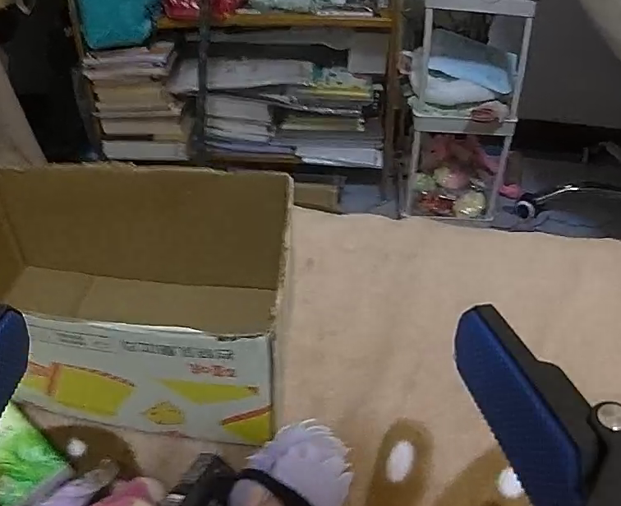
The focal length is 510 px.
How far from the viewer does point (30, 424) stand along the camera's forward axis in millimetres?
301

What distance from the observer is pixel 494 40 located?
39.11 inches

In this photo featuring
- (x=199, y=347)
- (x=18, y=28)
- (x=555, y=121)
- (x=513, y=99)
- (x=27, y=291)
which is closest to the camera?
(x=199, y=347)

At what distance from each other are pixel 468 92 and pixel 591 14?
0.898ft

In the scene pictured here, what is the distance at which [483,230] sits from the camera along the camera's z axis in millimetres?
479

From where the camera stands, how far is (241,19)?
91.1 cm

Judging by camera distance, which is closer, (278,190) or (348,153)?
(278,190)

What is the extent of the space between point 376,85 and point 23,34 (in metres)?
0.83

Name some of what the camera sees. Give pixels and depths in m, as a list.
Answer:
- green packet (19, 457): 0.258 m
- crowded bookshelf (240, 18): 0.911 m
- open cardboard box (113, 357): 0.250 m
- white-haired doll (273, 497): 0.234 m
- white rolling cart (464, 124): 0.867 m

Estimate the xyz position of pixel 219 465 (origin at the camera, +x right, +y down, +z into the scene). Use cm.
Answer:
(-4.7, 12.2, 26.8)

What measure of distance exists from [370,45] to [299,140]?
0.864 ft

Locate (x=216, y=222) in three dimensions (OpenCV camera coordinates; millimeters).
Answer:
(-68, -22, 365)

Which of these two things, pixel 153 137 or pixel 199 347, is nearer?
pixel 199 347

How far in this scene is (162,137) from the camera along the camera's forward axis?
3.578 ft

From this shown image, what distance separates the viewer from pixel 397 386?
0.35 metres

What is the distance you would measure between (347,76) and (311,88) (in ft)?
0.28

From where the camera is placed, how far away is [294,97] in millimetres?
1044

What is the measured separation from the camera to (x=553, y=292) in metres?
0.41
